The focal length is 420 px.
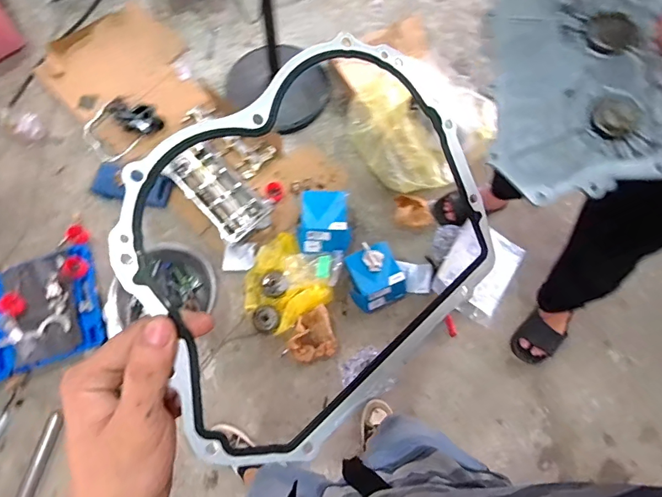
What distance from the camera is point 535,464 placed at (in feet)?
4.67

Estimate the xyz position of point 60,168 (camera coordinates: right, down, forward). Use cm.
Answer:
(-120.5, -35.5, 176.1)

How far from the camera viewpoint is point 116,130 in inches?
69.38

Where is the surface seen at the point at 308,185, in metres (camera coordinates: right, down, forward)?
(-0.097, -0.262, 1.725)

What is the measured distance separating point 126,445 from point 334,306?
1369 mm

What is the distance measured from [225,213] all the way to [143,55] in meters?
1.00

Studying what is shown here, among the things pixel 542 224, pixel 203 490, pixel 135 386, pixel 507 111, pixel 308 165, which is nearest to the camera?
pixel 135 386

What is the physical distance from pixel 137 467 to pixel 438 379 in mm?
1407

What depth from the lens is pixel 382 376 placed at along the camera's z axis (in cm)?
145.9

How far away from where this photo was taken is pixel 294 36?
2.14m

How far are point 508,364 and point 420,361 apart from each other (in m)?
0.33

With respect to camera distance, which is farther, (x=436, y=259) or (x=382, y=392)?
(x=436, y=259)

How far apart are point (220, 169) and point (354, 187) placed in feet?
1.82

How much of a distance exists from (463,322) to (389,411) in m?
0.43

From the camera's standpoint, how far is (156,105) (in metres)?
1.93

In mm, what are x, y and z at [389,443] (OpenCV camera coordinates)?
(114, 389, 846)

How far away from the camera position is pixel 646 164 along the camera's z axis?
1.472ft

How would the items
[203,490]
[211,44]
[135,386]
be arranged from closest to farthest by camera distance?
[135,386], [203,490], [211,44]

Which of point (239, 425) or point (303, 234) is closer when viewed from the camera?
point (239, 425)

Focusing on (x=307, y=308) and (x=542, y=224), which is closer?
(x=307, y=308)

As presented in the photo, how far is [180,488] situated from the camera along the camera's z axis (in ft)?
4.39

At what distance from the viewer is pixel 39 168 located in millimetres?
1734

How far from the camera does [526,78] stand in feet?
1.49
